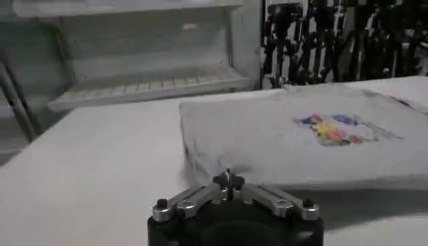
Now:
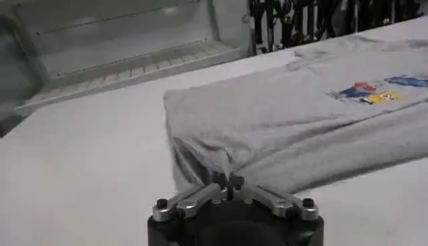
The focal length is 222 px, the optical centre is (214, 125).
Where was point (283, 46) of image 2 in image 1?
[289, 80]
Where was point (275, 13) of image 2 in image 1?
[285, 50]
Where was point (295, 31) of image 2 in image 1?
[302, 68]
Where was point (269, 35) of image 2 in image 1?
[278, 69]
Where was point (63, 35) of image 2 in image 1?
[97, 45]
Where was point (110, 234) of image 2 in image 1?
[130, 212]
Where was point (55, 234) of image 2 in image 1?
[93, 206]
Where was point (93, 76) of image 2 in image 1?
[117, 84]
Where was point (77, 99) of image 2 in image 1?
[105, 106]
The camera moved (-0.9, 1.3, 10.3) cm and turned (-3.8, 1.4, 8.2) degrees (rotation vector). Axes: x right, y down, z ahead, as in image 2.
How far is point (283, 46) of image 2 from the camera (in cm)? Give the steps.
Same point in image 1: (289, 80)
Lens distortion: small
Without the rotation = (289, 80) rotated by (3.8, -1.4, -8.2) degrees = (276, 55)
Shift in y = 55 − 46 = 9 px, too small to triangulate
Depth by eye ≈ 107.6 cm
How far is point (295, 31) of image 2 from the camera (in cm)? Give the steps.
Same point in image 1: (302, 68)
Lens distortion: small
Without the rotation = (302, 68) rotated by (3.8, -1.4, -8.2) degrees = (287, 41)
Shift in y = 41 − 31 = 10 px
Pixels from centre = 41 − 125 = -84 px
Depth = (focal length × move down − pixels from centre × move ahead) ÷ shift = (222 × 1.3 − (-84) × 10.3) ÷ 10 = (288.6 − (-865.2)) ÷ 10 = 1153.8 ÷ 10 = 115.4 cm
